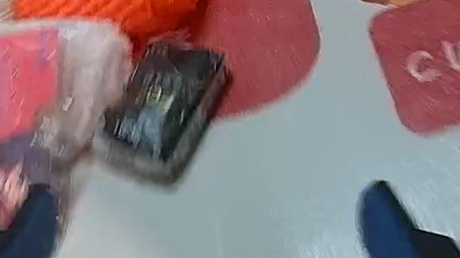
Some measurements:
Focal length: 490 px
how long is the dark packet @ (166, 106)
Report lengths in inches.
~2.7 in.
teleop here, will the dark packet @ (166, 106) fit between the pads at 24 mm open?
No.
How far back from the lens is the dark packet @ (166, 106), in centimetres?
~21.8 cm.
